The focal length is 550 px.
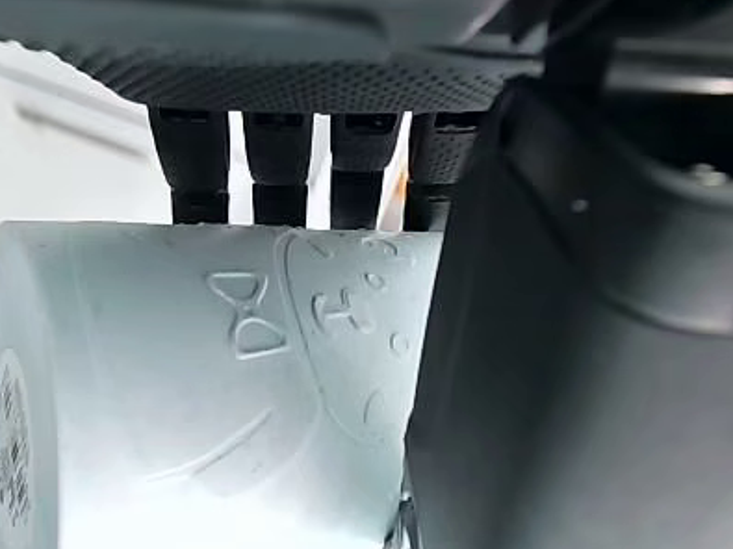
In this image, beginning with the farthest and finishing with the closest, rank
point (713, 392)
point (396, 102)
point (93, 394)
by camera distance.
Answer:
point (396, 102)
point (93, 394)
point (713, 392)

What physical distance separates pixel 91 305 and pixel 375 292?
0.05 metres

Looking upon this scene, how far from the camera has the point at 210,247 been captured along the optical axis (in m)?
0.09

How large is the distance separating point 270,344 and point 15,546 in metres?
0.05

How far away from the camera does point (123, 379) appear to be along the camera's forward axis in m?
0.07

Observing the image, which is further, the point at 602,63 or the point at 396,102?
the point at 396,102

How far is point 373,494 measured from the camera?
3.28 inches

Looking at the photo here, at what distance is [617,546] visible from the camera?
0.05m

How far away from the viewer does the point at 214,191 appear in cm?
13.4

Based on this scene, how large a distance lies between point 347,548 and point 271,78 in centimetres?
7.1

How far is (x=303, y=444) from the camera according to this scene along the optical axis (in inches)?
3.11

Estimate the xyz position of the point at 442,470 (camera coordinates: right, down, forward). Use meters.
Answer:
(0.008, 0.022, 0.063)

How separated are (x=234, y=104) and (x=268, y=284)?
30 millimetres

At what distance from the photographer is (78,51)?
6.3 centimetres

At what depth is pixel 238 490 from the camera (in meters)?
0.07

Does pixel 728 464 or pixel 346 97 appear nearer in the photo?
pixel 728 464

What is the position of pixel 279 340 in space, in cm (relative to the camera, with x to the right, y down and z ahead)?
(-1.3, 1.0, 8.3)

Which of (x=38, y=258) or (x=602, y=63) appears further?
(x=38, y=258)

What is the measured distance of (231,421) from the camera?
0.07 m

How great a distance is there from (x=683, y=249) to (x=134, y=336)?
0.06m

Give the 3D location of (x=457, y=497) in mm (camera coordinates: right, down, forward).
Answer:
(10, 24, 61)

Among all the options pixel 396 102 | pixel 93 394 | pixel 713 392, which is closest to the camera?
pixel 713 392

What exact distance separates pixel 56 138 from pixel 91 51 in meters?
0.43
